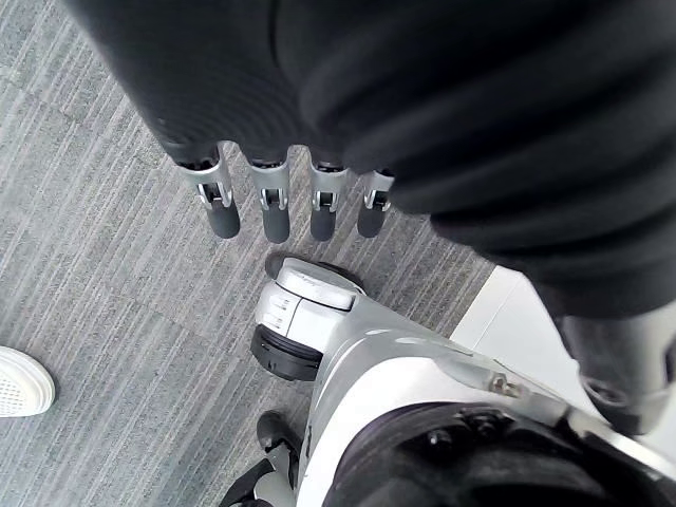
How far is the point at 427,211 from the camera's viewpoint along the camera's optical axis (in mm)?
76

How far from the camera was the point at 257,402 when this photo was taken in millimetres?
615

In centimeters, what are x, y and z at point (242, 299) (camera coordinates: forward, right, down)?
(58.3, -19.3, 6.7)

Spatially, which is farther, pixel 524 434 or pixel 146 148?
pixel 146 148

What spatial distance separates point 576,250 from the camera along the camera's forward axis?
66mm

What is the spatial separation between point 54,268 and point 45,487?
1.448 feet

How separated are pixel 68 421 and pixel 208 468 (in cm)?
27.3

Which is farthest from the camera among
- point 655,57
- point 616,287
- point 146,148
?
point 146,148

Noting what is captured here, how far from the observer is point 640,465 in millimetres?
85

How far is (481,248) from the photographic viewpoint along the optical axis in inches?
2.88

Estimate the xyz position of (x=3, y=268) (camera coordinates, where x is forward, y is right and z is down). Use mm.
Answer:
(545, -595, 11)

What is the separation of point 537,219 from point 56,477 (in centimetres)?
91.7

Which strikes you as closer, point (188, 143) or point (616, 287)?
point (616, 287)

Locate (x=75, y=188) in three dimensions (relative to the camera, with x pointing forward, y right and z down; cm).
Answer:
(53.6, -45.7, -12.4)

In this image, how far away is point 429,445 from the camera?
0.10 metres

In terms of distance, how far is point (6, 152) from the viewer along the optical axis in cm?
51.7

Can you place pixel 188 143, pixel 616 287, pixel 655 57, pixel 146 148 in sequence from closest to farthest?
pixel 655 57
pixel 616 287
pixel 188 143
pixel 146 148

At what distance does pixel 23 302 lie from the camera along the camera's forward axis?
1.825ft

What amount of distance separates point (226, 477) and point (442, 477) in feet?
2.33

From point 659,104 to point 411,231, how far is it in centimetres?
53.4

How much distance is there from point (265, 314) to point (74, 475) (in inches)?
26.52

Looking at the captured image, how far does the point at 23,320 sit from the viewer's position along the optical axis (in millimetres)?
561

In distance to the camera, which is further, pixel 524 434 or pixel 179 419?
pixel 179 419
